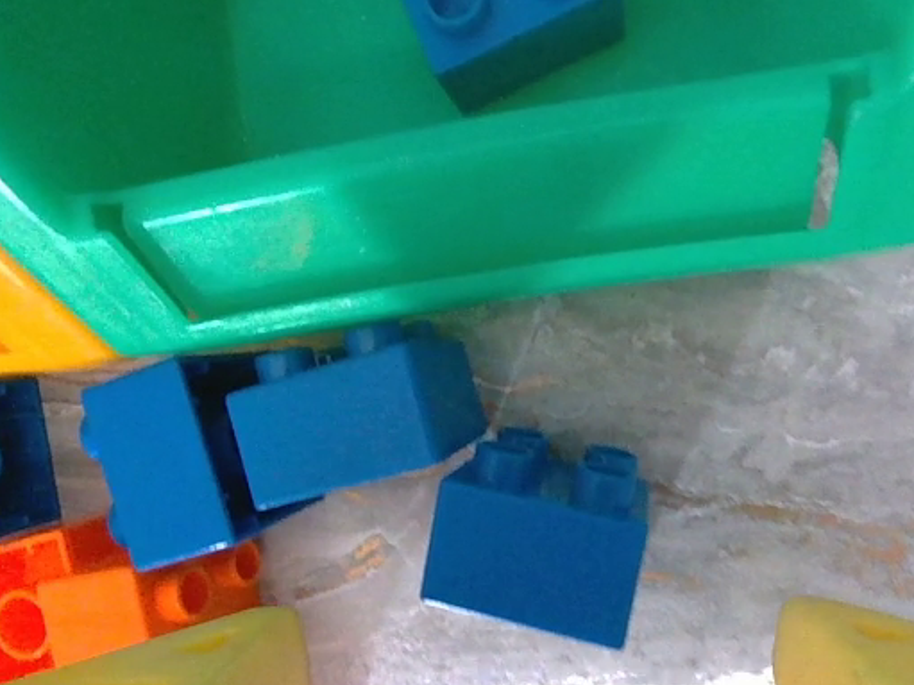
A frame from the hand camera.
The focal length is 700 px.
Of the blue brick at [381, 412] or the blue lego at [537, 546], which one would someone be wrong to call the one on the left in this photo?
=> The blue lego
In a horizontally mirrored copy of this shot, the blue lego at [537, 546] sits on which side of the blue brick at [381, 412], right or left?
=> Left
